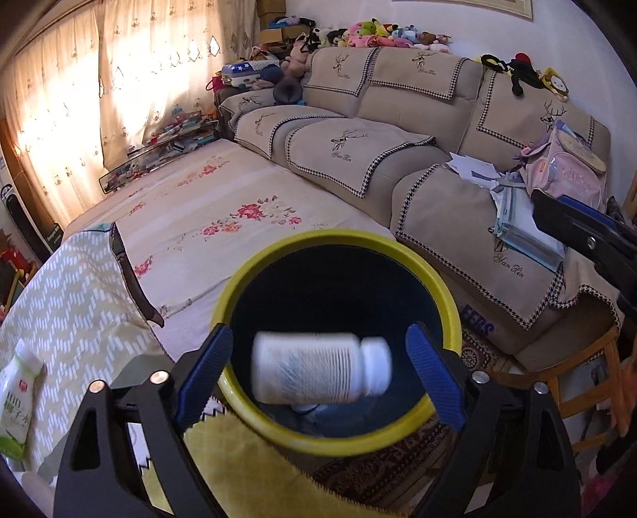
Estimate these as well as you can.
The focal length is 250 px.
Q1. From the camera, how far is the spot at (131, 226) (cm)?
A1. 116.6

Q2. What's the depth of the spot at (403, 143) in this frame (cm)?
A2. 93.3

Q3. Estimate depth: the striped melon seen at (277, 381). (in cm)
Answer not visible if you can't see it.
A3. not visible

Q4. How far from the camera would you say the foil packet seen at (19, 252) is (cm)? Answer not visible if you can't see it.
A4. not visible

